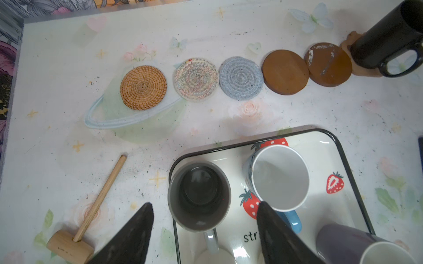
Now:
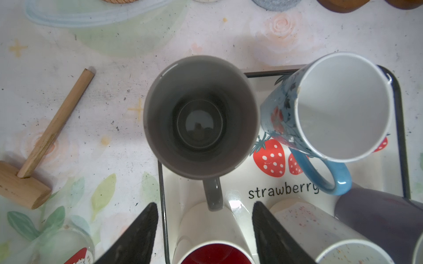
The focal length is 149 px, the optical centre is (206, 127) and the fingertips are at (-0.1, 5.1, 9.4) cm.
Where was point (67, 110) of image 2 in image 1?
[108, 185]
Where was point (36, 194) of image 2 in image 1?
[86, 254]
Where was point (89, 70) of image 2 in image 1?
[124, 155]
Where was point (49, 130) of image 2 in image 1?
[97, 202]
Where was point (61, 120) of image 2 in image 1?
[104, 193]
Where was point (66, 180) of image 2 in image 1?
[105, 241]
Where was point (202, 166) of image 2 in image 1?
[203, 221]
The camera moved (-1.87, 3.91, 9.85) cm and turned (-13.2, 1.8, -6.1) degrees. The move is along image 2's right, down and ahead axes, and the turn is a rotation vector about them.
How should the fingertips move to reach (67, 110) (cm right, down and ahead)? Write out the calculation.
Same point in image 1: (108, 185)
Lens distortion: small
With the camera's turn undone = (108, 185) rotated by (13.2, -1.8, 6.1) degrees = (103, 139)
Parallax in x = 103 - 67 = 36 px
Pixels from centre = 103 - 206 = -103 px
Depth = (focal length · move right - pixels from centre · move ahead) / parallax = (149 · (-1.87) - (-103) · 9.85) / 36 = (-278.63 - (-1014.55)) / 36 = 735.92 / 36 = 20.4 cm
Right of the camera = (x - centre x) · depth / focal length = (67 - 206) · 20.4 / 149 = -19.0 cm
Down from the camera = (y - centre y) · depth / focal length = (110 - 127) · 20.4 / 149 = -2.3 cm
From the fingertips = (right, down, depth) - fingertips = (-19.0, -2.3, 20.4) - (-0.1, 5.1, 9.4) = (-18.9, -7.4, 11.0) cm
Between the fingers? no
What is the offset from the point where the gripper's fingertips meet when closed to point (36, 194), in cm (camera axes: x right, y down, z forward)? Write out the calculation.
Same point in image 1: (86, 254)
Lens distortion: small
With the camera's turn undone = (86, 254) rotated by (13.2, -1.8, 6.1) degrees = (86, 195)
Parallax in x = 86 - 36 = 50 px
Pixels from centre = 86 - 206 = -120 px
Depth = (focal length · move right - pixels from centre · move ahead) / parallax = (149 · (-1.87) - (-120) · 9.85) / 50 = (-278.63 - (-1182)) / 50 = 903.37 / 50 = 18.1 cm
Right of the camera ≈ -20.7 cm
Down from the camera ≈ 7.6 cm
From the fingertips = (right, down, depth) - fingertips = (-20.7, 7.6, 18.1) - (-0.1, 5.1, 9.4) = (-20.6, 2.5, 8.7) cm
Between the fingers? no
